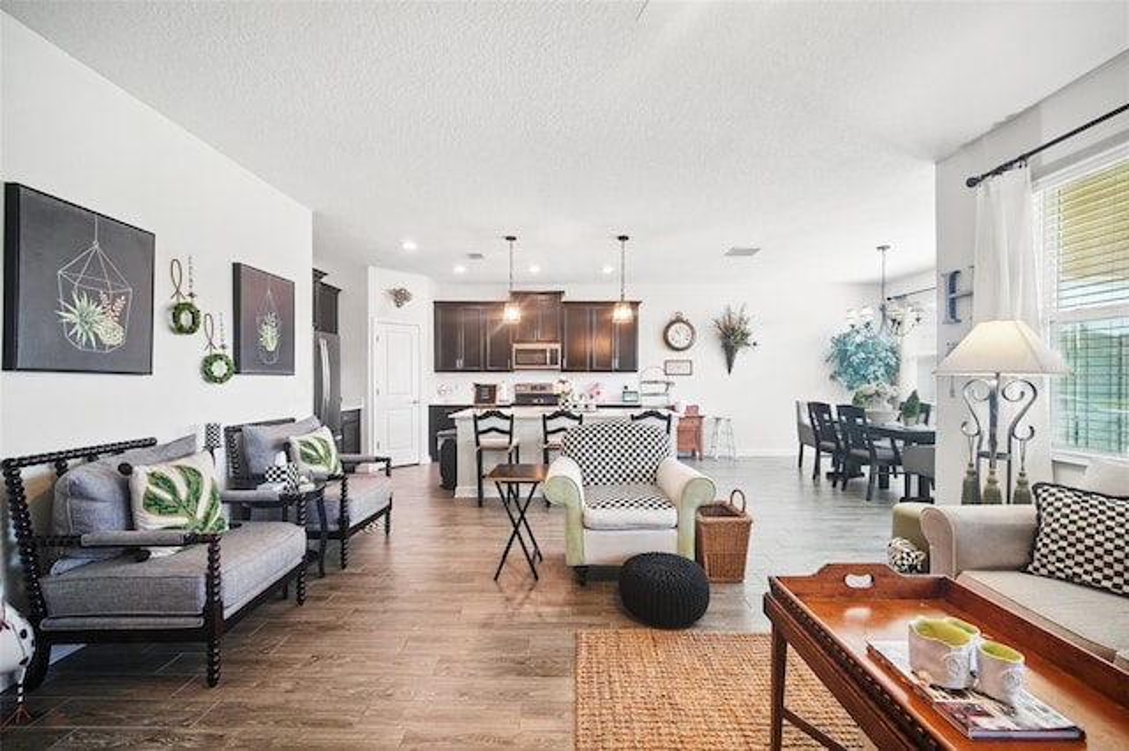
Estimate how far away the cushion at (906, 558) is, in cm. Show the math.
Edges: (886, 557), (925, 557)
True span ≈ 20.0 cm
Span in pixels = 925 - 886 = 39 px
Focal length ≈ 490 px
Depth = focal length * true span / span in pixels = 490 * 20.0 / 39 = 251.3 cm
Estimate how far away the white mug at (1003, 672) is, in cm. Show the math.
Edges: (1000, 643), (1000, 702)
True span ≈ 13.8 cm
Span in pixels = 702 - 643 = 59 px
Depth = focal length * true span / span in pixels = 490 * 13.8 / 59 = 114.6 cm
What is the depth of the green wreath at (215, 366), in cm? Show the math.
Edges: (200, 367), (235, 367)
True span ≈ 23.5 cm
Span in pixels = 235 - 200 = 35 px
Depth = focal length * true span / span in pixels = 490 * 23.5 / 35 = 329.0 cm
